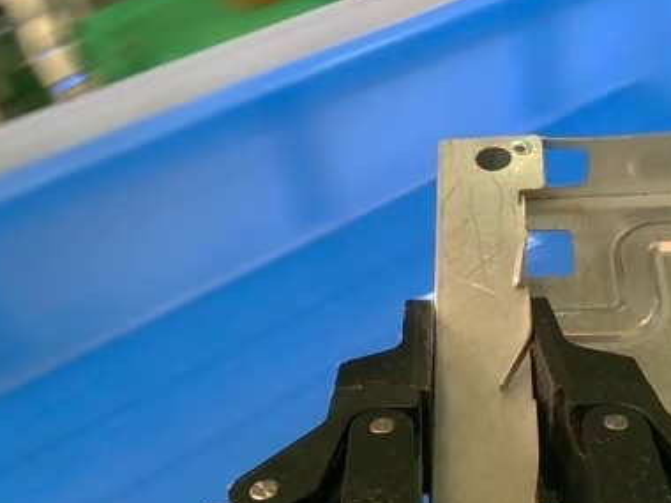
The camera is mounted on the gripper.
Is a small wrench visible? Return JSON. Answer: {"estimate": false}
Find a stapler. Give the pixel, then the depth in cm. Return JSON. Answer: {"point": null, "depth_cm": null}
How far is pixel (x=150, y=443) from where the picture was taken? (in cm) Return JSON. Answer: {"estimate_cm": 25.7}
